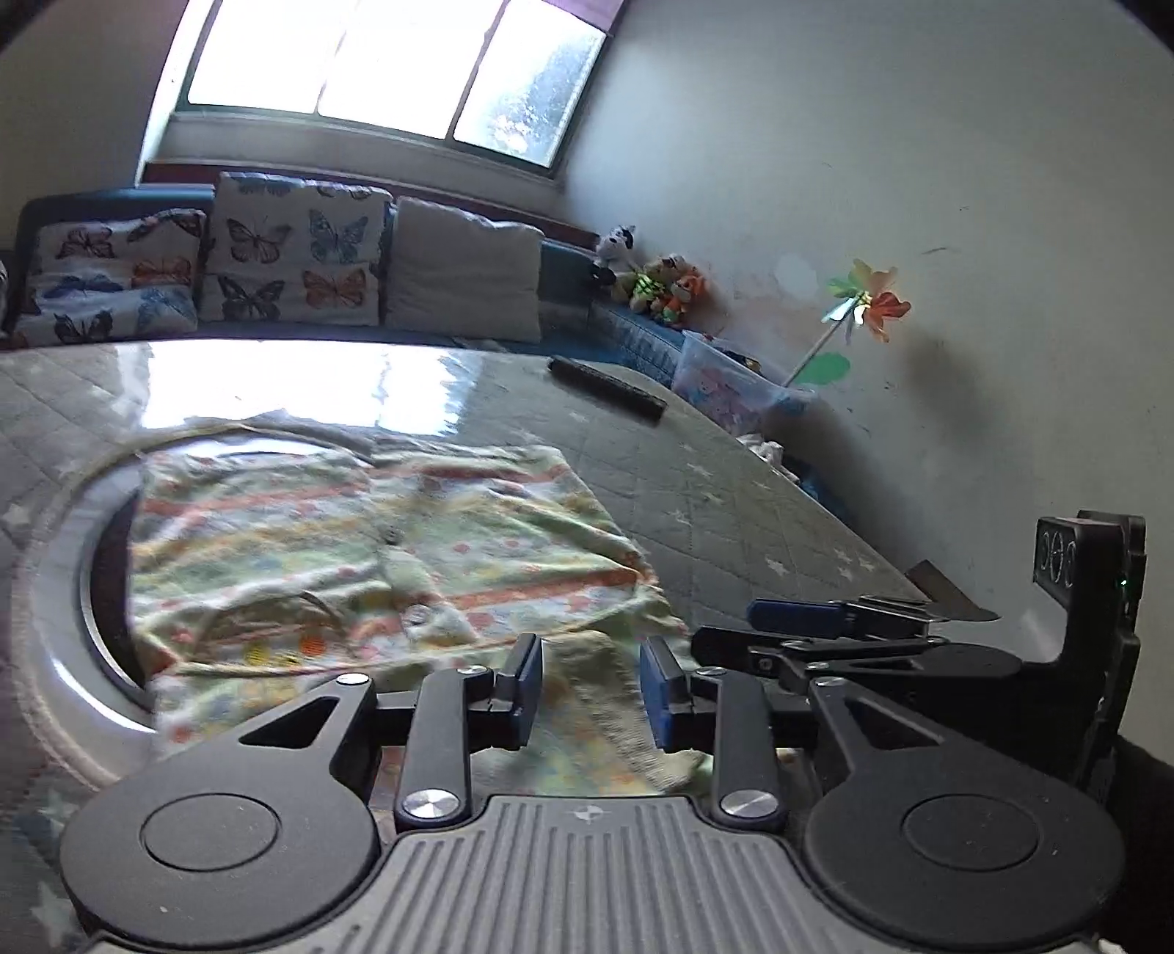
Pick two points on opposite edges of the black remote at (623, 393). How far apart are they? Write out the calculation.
True size ≈ 16.4 cm
Edges: (550, 361), (664, 412)
Size in pixels = sqrt((664 - 550)^2 + (412 - 361)^2) = 125 px
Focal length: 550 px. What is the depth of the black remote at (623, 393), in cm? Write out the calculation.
Distance from the camera = focal length * true size / size in pixels = 550 * 16.4 / 125 = 72.2 cm
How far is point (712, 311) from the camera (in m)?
2.014
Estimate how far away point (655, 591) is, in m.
0.346
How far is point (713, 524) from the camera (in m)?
0.494
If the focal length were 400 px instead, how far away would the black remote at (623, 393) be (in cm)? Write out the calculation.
Distance from the camera = focal length * true size / size in pixels = 400 * 16.4 / 125 = 52.5 cm
